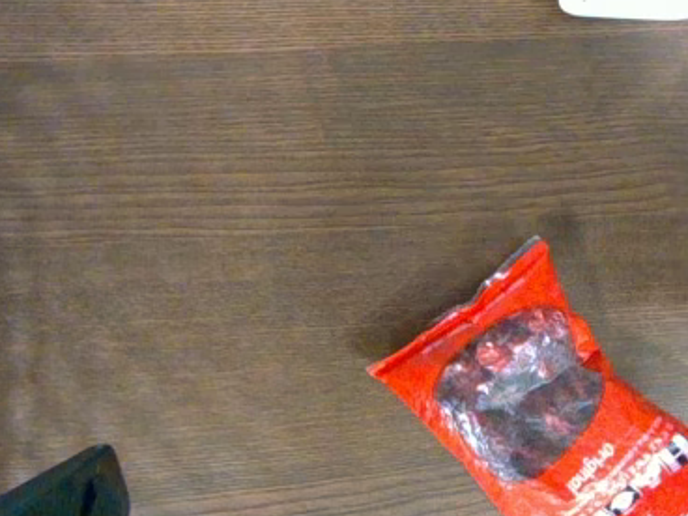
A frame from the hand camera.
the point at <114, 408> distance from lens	34.9 cm
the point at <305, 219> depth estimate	34.8 cm
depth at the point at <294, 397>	34.0 cm
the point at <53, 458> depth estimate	34.9 cm
